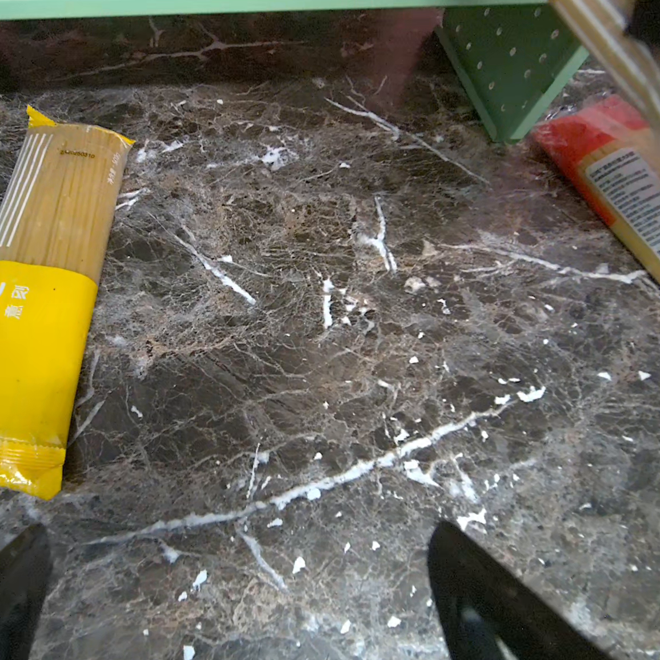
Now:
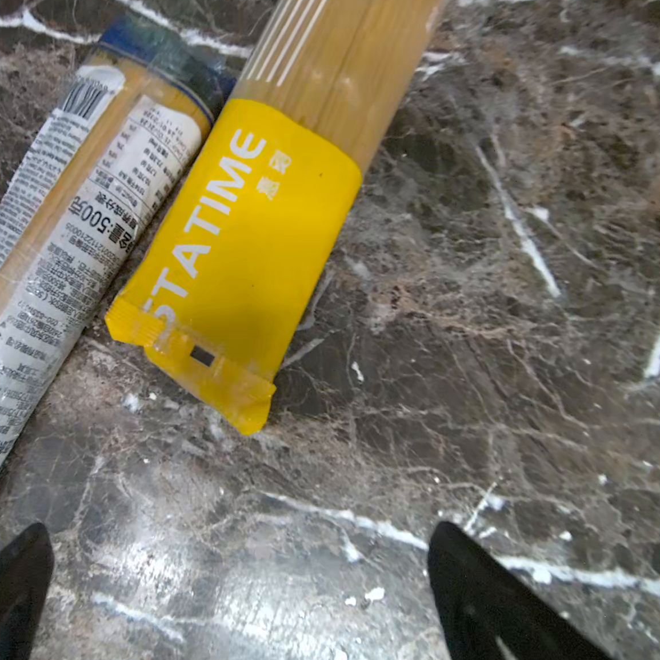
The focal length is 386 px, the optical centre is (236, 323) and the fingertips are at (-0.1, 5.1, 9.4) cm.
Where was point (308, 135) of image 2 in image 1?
[38, 268]
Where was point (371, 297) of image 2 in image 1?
[132, 355]
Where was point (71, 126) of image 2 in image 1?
out of view
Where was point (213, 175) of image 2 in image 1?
out of view
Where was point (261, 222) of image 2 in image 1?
[14, 335]
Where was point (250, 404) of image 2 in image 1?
[43, 470]
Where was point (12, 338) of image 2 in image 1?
out of view
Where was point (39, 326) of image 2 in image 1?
out of view
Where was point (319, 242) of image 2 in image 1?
[66, 331]
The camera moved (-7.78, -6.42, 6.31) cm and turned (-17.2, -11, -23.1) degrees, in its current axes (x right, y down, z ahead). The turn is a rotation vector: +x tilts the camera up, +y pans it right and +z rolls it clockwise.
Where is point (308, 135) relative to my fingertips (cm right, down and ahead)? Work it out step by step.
Match in image 1: (38, 268)
Lens distortion: small
Corrected for the turn = (38, 268) rotated by (17.2, 11, 23.1) degrees = (167, 87)
Shift in x = 167 − 308 = -141 px
Pixels from centre = 167 − 236 = -69 px
Depth = (focal length × move right − pixels from centre × move ahead) / shift = (386 × (-7.78) − (-69) × 6.31) / (-141) = (-3003.08 − (-435.39)) / (-141) = -2567.69 / (-141) = 18.2 cm
Right of the camera ≈ 3.4 cm
Down from the camera ≈ -8.3 cm
Offset = (right, down, depth) − fingertips = (3.4, -8.3, 18.2) − (-0.1, 5.1, 9.4) = (3.5, -13.4, 8.8) cm
If I closed now, would that point be between the fingertips? no
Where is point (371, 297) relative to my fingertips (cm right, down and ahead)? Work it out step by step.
Match in image 1: (132, 355)
Lens distortion: small
Corrected for the turn = (132, 355) rotated by (17.2, 11, 23.1) degrees = (224, 212)
Shift in x = 224 − 371 = -147 px
Pixels from centre = 224 − 236 = -12 px
Depth = (focal length × move right − pixels from centre × move ahead) / shift = (386 × (-7.78) − (-12) × 6.31) / (-147) = (-3003.08 − (-75.72)) / (-147) = -2927.36 / (-147) = 19.9 cm
Right of the camera = (x − centre x) × depth / focal length = (371 − 236) × 19.9 / 386 = 7.0 cm
Down from the camera = (y − centre y) × depth / focal length = (297 − 323) × 19.9 / 386 = -1.3 cm
Offset = (right, down, depth) − fingertips = (7.0, -1.3, 19.9) − (-0.1, 5.1, 9.4) = (7.1, -6.4, 10.5) cm
If I closed now, would that point be between the fingertips? no
